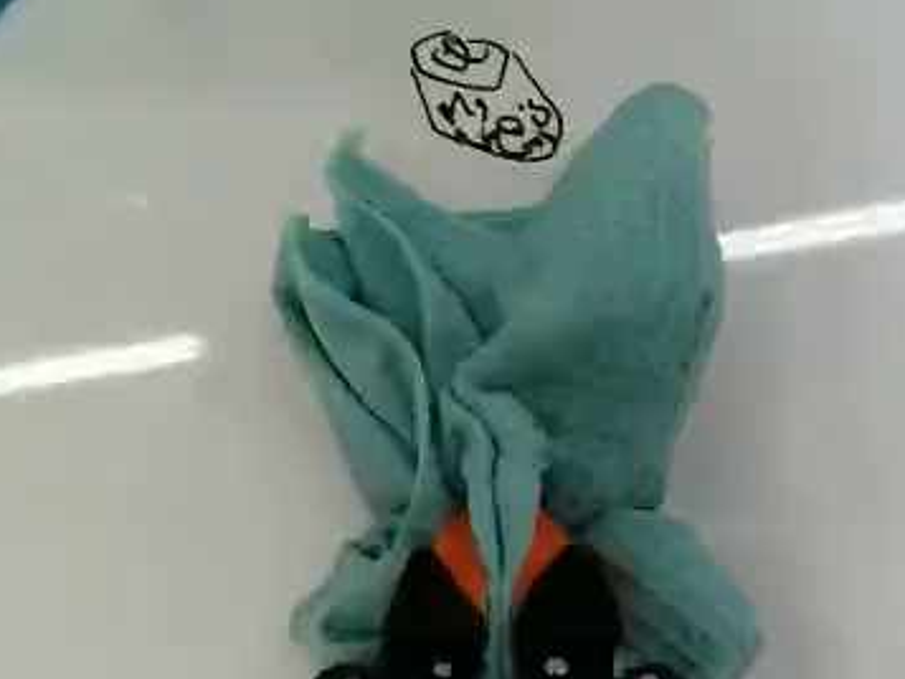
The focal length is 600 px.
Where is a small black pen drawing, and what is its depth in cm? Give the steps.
Location: (487, 100)
Opposite edges: (411, 69), (564, 124)
Size in the image = √((564 − 411)² + (124 − 69)²) = 163 px
Actual size ≈ 6.9 cm
Distance from the camera = focal length × actual size / size in the image = 600 × 6.9 / 163 = 25.4 cm
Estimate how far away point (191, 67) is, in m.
0.259
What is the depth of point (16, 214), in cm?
25.3
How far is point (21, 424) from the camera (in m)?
0.238
